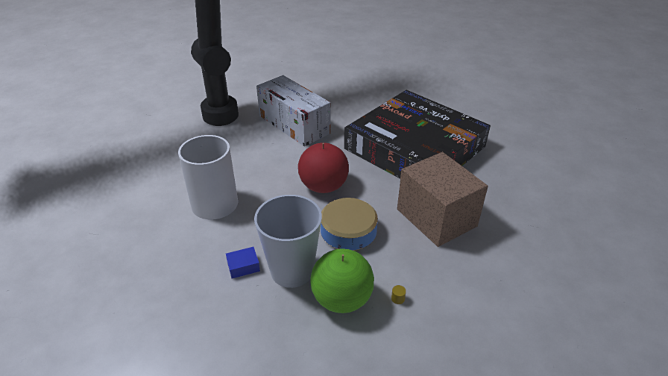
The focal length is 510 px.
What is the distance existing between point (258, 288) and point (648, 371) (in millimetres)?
486

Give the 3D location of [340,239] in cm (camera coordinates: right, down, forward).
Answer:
(0.9, 7.4, 72.1)

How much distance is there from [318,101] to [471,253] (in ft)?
1.28

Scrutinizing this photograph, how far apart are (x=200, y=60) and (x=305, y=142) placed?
0.24 meters

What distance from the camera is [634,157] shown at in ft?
3.01

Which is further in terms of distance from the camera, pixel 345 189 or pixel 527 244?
pixel 345 189

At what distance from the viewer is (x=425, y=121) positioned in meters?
0.92

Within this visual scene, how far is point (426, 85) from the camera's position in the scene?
3.656 feet

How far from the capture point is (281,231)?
2.296 feet

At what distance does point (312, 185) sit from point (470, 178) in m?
0.24

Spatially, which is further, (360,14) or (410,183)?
(360,14)

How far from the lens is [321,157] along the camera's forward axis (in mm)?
788

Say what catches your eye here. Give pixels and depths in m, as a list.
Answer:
- cap [398,294]: 0.656 m
- box [414,133]: 0.884 m
- block [242,262]: 0.697 m

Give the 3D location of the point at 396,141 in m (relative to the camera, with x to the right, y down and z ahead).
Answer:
(0.108, -0.080, 0.866)

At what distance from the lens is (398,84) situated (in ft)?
3.66

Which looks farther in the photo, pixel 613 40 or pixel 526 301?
pixel 613 40

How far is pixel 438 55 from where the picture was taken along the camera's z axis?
1227mm

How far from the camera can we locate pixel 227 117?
978mm
